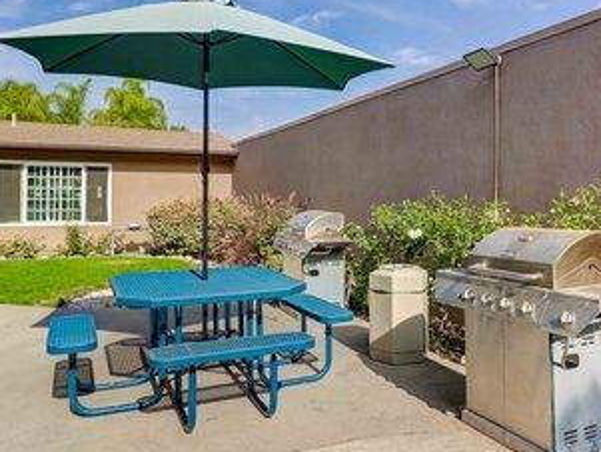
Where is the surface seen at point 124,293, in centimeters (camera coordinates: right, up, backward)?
(-132, -50, -469)

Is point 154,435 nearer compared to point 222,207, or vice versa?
point 154,435

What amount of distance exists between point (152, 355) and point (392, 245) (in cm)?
385

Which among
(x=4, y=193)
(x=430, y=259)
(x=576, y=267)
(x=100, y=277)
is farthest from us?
(x=4, y=193)

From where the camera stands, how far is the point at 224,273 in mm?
5837

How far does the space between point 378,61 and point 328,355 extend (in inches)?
107

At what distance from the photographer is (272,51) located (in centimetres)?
570

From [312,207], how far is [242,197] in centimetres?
455

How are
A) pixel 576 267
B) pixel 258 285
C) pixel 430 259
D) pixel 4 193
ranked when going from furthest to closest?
1. pixel 4 193
2. pixel 430 259
3. pixel 258 285
4. pixel 576 267

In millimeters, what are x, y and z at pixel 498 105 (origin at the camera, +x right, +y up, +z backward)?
(2147, 1310, -5967)

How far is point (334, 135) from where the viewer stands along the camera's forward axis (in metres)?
10.3

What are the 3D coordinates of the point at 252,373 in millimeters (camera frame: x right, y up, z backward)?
(-395, -1292, -5289)

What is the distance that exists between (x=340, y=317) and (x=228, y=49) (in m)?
2.87

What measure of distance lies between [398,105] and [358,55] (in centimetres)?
335

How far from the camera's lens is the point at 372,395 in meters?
4.83

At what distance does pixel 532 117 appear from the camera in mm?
5451

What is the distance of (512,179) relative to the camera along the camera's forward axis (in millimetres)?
5763

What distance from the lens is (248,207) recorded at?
1271 cm

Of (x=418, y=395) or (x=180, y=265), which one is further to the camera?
(x=180, y=265)

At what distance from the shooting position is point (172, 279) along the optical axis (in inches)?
214

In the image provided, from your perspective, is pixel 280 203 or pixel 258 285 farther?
pixel 280 203

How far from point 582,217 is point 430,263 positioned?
2.14m

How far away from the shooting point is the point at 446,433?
13.0 ft
